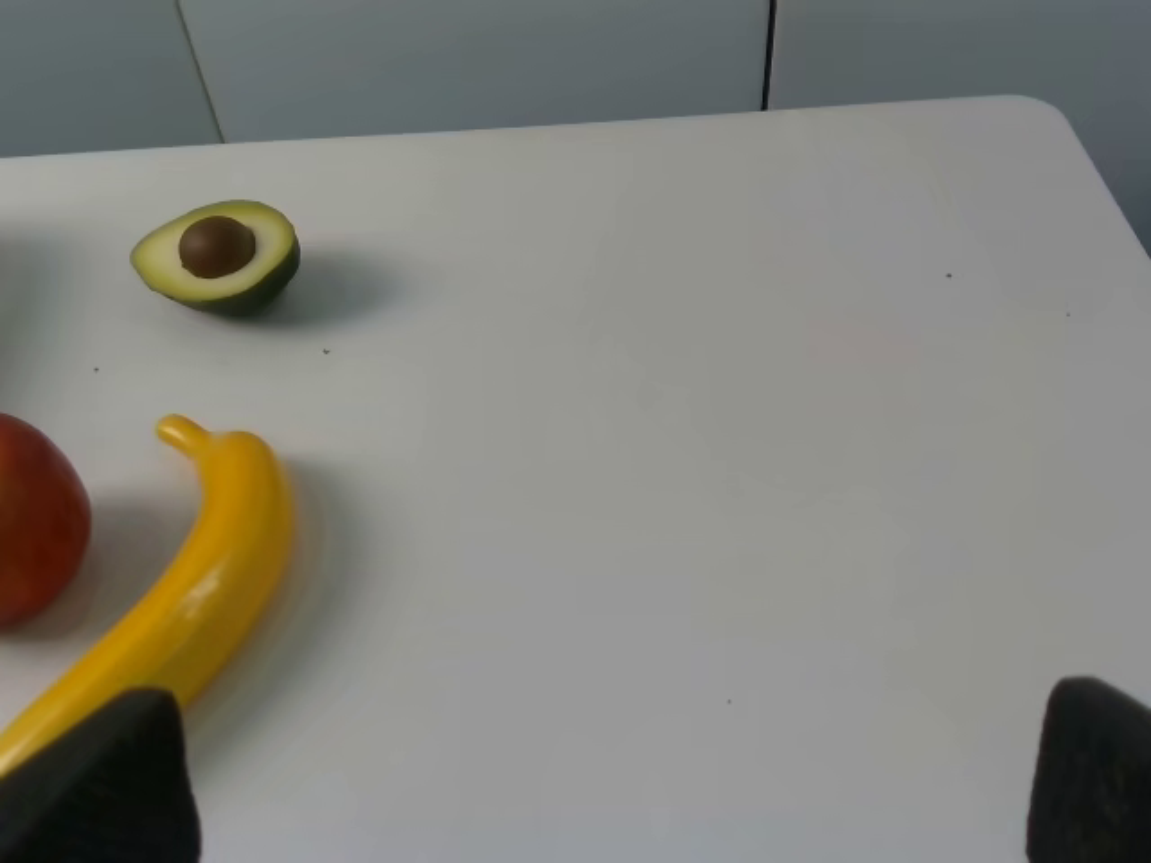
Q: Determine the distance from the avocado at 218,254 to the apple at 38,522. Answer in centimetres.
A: About 16.8 cm
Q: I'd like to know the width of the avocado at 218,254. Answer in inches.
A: About 3.2 in
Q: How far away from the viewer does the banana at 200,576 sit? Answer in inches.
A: About 16.2 in
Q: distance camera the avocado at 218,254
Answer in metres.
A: About 0.525 m
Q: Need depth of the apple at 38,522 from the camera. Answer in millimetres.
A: About 413 mm
